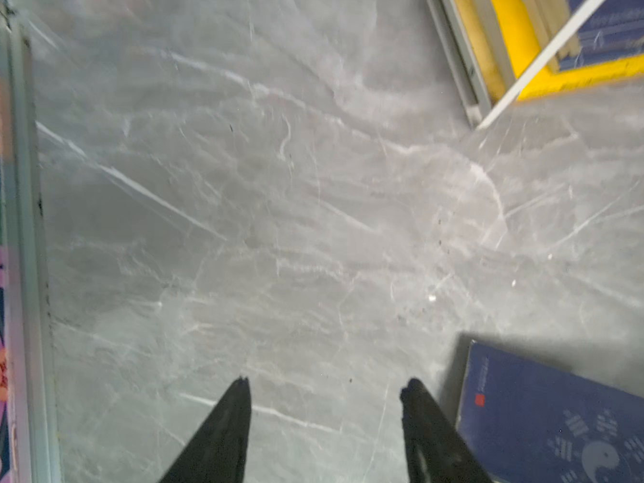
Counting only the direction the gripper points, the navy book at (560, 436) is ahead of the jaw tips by 6 cm.
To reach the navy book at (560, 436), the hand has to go right.
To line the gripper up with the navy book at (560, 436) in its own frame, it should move 15 cm right and 13 cm down.
